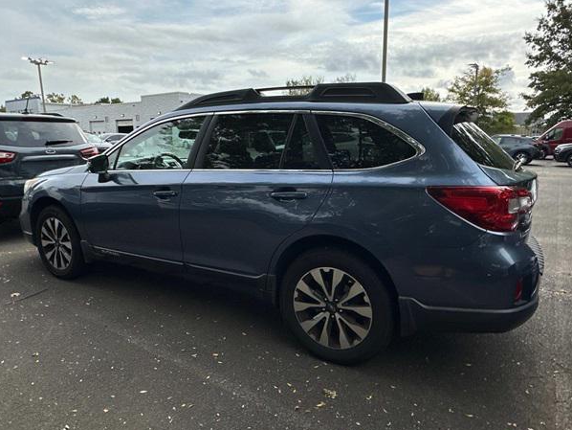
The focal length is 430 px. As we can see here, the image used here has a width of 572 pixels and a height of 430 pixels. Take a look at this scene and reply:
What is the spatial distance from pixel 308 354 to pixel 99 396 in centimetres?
133

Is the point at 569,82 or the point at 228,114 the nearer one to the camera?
the point at 228,114

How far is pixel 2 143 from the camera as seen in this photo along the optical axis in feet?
18.7

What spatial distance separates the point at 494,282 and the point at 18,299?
393cm

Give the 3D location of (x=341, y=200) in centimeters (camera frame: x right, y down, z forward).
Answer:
(34, -9, 268)

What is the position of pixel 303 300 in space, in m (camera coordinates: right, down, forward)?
(0.12, 0.57, 2.92)

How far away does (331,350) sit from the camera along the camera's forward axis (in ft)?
9.36

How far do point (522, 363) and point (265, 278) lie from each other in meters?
1.79

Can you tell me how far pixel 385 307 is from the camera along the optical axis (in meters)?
2.64

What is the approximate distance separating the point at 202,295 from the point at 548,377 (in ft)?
9.05

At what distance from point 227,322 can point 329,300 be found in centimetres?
105

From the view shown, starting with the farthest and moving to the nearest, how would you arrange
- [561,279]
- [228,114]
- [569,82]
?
[569,82], [561,279], [228,114]

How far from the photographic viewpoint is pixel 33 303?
387 cm

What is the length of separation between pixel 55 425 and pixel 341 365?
5.52ft

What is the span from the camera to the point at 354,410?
7.94 feet

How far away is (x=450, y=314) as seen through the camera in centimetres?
251

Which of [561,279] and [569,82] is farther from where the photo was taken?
[569,82]

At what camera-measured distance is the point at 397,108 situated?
2717 millimetres

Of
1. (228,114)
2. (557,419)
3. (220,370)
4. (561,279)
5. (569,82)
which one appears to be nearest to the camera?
(557,419)

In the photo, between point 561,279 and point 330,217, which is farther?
point 561,279

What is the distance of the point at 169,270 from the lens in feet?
11.9

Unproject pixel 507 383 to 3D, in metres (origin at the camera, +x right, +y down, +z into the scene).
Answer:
(1.35, 1.02, 2.64)

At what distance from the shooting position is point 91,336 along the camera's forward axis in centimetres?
326
